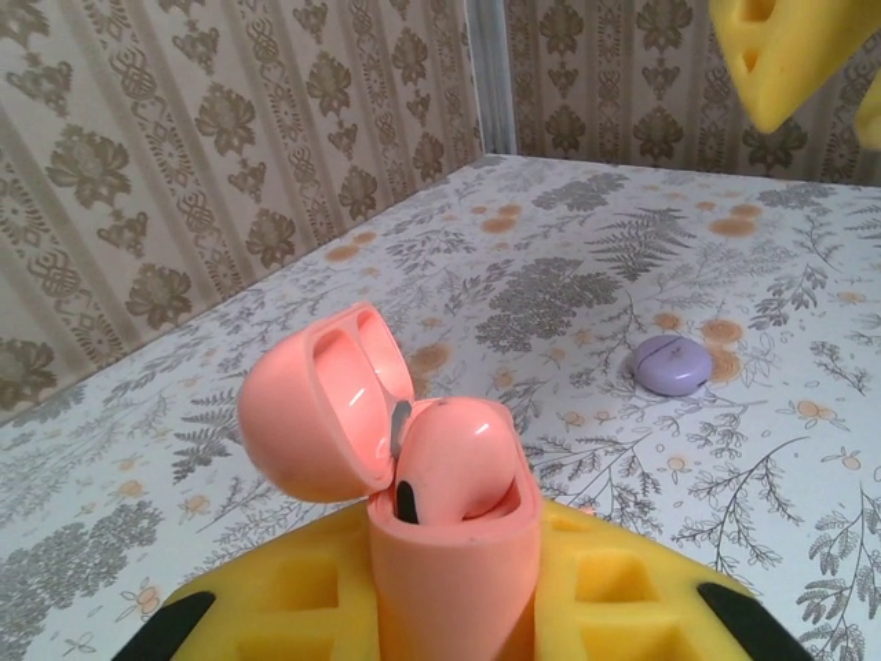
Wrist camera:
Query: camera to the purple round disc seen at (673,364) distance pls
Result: 0.347 meters
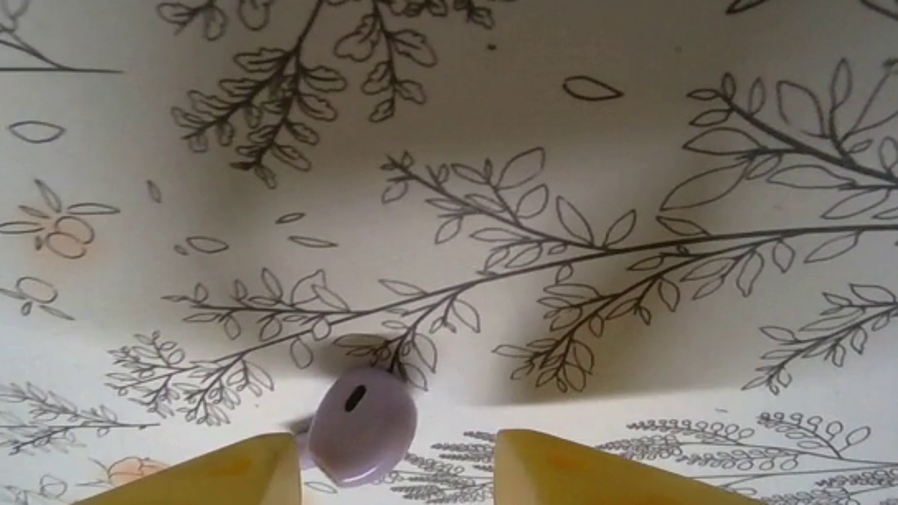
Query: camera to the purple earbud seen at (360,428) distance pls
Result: 0.088 meters
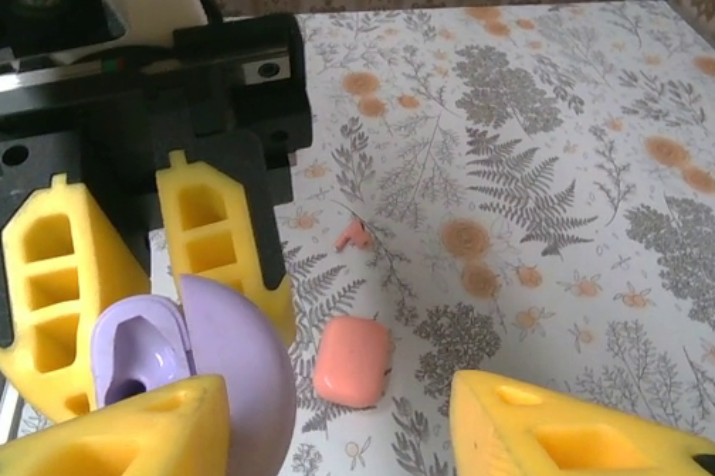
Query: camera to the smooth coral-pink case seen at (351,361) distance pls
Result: 0.354 meters
